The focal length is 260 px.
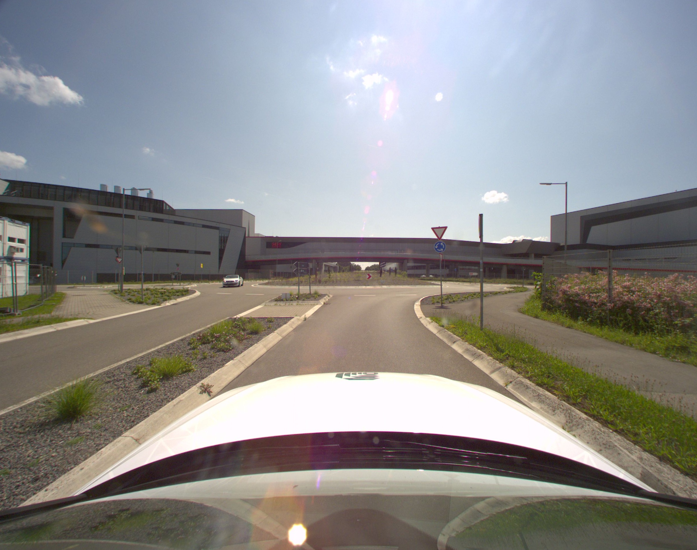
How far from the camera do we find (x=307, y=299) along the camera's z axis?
14.3 metres

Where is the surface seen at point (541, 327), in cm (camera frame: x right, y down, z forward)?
(520, 147, 721)

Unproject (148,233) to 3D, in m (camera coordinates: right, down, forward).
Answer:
(-41.49, -7.97, 52.72)

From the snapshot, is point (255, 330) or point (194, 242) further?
point (194, 242)

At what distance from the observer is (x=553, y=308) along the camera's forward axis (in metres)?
8.14

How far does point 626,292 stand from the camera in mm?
6878

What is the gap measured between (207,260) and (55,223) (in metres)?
24.2

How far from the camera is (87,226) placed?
4743 centimetres

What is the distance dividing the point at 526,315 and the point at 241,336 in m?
9.11

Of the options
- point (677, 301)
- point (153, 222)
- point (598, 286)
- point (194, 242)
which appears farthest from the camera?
point (194, 242)

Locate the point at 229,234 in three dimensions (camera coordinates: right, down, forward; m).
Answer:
(-31.17, -9.75, 65.72)

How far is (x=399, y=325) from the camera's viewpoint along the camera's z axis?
298 inches

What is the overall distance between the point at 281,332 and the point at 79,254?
62510mm

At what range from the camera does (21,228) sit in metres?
19.4

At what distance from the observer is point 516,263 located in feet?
204

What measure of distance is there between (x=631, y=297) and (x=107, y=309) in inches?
717

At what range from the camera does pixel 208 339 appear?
561 centimetres

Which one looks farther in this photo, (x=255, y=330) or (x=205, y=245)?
(x=205, y=245)

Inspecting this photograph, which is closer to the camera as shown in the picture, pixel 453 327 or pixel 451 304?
pixel 453 327

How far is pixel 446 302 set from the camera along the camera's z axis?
13.2 meters

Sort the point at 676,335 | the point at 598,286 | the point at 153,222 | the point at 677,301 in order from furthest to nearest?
the point at 153,222 > the point at 598,286 > the point at 677,301 > the point at 676,335

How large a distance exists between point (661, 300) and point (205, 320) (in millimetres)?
12516

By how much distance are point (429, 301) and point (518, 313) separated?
454 cm
